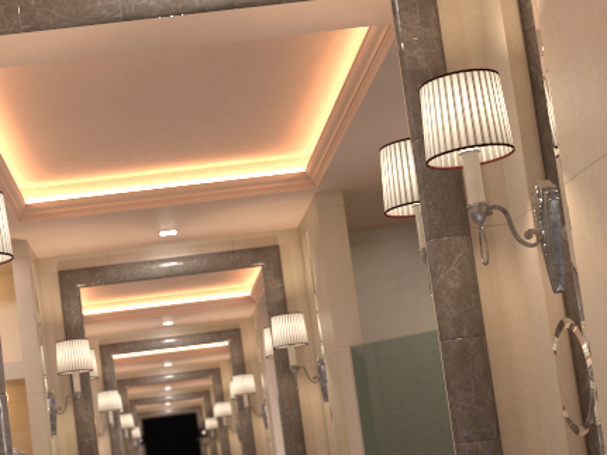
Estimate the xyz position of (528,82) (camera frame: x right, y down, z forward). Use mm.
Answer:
(443, -283, 2568)

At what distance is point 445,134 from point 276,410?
671 millimetres

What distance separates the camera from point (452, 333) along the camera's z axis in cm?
269

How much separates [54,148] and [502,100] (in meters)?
0.94

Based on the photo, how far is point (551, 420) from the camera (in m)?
2.64

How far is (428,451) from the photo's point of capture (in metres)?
2.65

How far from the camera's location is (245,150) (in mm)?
2736

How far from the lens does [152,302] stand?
8.69ft

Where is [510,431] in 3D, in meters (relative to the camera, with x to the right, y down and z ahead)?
(0.44, 0.44, 2.69)

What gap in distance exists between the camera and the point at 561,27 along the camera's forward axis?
2373 mm

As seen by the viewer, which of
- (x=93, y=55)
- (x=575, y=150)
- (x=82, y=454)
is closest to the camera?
(x=575, y=150)

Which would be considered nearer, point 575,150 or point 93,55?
point 575,150

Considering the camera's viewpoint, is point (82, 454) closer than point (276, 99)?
Yes

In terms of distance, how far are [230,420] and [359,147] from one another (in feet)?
2.16

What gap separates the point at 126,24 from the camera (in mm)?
2762

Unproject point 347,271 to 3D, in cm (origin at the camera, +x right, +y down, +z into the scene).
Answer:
(9, 9, 271)

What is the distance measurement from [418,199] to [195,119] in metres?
0.52

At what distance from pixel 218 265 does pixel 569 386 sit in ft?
2.51

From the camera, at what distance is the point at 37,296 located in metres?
2.62

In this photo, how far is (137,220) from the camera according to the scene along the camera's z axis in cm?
268

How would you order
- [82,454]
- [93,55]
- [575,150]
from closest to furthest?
1. [575,150]
2. [82,454]
3. [93,55]

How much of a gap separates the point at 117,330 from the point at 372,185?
0.63m
